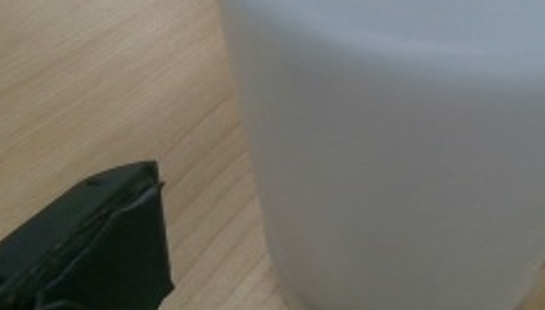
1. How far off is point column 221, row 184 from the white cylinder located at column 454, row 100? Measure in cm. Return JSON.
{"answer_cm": 14.1}
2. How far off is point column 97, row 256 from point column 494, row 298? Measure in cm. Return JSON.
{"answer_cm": 9.3}
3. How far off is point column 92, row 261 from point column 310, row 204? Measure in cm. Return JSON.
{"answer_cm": 4.4}
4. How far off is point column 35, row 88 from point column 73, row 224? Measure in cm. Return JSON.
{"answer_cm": 18.8}
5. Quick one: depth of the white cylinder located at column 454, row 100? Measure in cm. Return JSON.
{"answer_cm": 7.1}
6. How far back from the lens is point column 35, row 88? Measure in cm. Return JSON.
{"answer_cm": 24.4}
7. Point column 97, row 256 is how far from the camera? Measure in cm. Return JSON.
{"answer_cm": 7.5}
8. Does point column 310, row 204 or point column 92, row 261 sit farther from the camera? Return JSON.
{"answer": "point column 310, row 204"}
